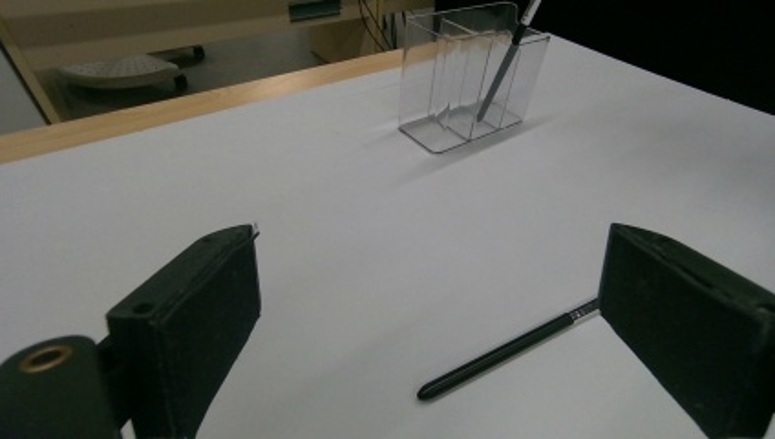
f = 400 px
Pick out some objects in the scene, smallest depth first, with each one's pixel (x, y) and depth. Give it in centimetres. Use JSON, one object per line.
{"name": "clear plastic pen holder", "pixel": [452, 59], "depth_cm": 30.0}
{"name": "black pen", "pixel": [523, 24], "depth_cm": 32.2}

